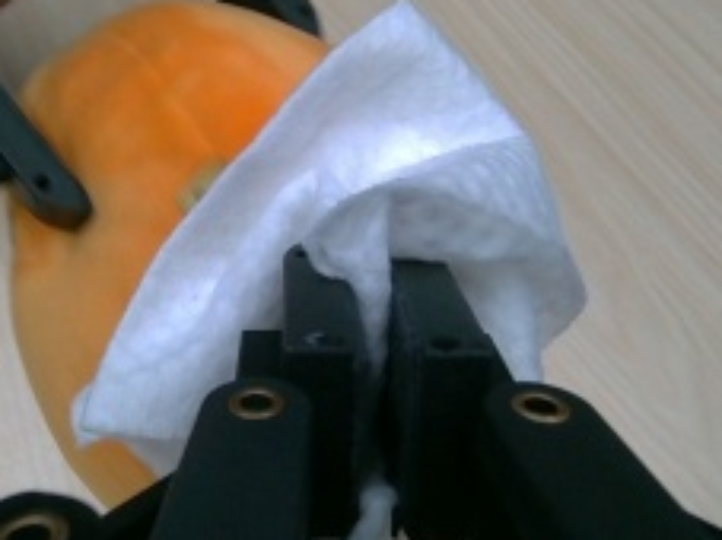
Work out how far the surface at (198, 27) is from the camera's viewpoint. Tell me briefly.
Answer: 12.6 cm or so.
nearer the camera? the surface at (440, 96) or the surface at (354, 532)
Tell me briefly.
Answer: It's the surface at (354, 532).
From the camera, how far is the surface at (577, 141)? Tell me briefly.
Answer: It's 28.9 cm away.
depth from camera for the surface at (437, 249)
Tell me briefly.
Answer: It's about 9.8 cm away.
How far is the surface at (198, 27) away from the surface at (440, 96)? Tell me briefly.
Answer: The distance is about 5.1 cm.
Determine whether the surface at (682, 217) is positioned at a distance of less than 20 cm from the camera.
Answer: No.
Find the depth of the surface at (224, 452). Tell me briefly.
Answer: About 6.2 cm from the camera.
